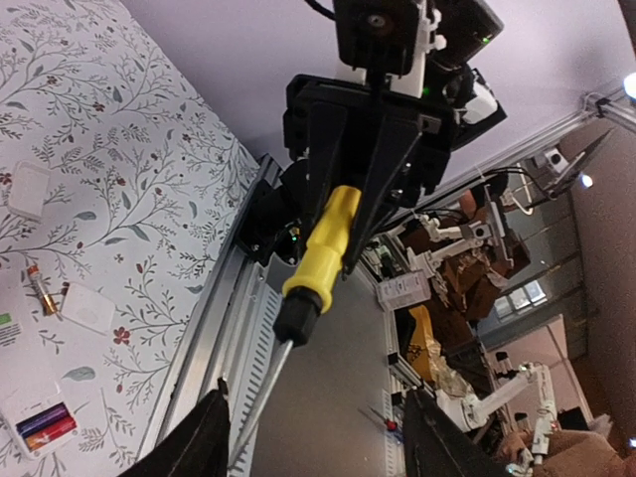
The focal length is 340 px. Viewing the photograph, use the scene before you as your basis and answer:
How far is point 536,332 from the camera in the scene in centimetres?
300.8

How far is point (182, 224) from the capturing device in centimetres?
40.8

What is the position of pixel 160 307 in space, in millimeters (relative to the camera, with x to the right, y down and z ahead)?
(-160, 76, 321)

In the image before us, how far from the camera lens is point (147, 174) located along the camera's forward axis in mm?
389

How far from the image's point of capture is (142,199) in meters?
0.37

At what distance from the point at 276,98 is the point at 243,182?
0.20 m

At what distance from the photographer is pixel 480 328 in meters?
4.54

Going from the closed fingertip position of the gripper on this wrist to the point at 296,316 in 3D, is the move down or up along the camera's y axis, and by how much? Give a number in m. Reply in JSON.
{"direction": "up", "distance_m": 0.024}

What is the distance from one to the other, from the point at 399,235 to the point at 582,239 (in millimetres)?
4094

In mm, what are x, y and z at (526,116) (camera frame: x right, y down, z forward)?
(467, -260, 624)

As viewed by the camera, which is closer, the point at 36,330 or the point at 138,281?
the point at 36,330

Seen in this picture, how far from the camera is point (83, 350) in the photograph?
0.23 metres

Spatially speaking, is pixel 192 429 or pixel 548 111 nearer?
pixel 192 429

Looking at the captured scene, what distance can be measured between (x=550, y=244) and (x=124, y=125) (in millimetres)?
5188

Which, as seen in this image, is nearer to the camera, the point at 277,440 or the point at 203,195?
the point at 277,440

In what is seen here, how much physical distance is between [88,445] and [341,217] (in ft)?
0.84

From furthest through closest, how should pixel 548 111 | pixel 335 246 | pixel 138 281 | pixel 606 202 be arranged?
pixel 606 202 → pixel 548 111 → pixel 138 281 → pixel 335 246

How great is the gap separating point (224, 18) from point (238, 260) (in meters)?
0.47

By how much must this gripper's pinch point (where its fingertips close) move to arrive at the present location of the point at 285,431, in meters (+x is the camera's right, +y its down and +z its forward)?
(-0.038, 0.195, 0.281)

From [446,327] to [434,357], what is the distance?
2.80 m

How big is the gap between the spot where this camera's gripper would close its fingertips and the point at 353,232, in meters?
0.08

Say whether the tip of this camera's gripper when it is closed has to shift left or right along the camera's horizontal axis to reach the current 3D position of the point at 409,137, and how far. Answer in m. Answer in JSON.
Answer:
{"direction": "right", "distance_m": 0.047}

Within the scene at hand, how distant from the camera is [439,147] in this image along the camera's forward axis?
0.616 ft

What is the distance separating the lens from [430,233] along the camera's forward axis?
1.28 meters

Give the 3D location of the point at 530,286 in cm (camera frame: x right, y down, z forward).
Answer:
(316.6, 77.6, 428.5)

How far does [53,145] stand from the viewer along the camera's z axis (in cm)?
27.6

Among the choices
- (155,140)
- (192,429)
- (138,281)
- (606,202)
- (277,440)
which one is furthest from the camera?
(606,202)
